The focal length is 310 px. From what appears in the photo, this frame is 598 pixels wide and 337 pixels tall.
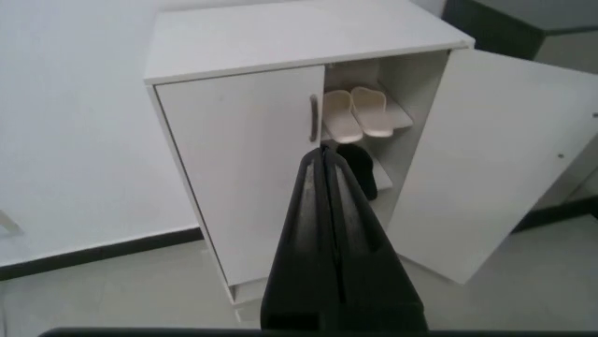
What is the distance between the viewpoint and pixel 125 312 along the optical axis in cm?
102.7

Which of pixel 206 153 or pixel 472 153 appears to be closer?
pixel 206 153

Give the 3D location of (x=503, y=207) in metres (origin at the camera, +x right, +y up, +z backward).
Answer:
(0.479, -0.082, -0.716)

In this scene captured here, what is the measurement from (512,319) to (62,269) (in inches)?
63.71

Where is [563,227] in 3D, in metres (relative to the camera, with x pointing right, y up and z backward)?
(1.133, -0.237, -1.305)

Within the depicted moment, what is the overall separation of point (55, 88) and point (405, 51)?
75.2 centimetres

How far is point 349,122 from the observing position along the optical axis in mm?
717

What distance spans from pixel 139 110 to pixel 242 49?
0.434m

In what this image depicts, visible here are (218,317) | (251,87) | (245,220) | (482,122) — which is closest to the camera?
(251,87)

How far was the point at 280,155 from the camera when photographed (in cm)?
60.0

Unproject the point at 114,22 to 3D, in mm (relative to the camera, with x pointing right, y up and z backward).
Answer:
(-383, 311, -637)

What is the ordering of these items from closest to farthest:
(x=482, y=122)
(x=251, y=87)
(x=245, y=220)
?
(x=251, y=87)
(x=482, y=122)
(x=245, y=220)

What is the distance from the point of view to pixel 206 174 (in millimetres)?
578

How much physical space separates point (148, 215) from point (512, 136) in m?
1.066

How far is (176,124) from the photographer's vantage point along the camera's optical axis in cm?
48.6

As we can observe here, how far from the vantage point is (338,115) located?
0.730 metres

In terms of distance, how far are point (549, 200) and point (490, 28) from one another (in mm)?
847

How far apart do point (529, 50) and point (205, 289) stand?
1.130 metres

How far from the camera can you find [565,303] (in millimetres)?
1112

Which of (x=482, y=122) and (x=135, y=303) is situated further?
(x=135, y=303)

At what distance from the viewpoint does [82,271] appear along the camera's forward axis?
1113 mm

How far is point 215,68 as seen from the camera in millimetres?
443

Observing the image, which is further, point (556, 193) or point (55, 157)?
point (556, 193)
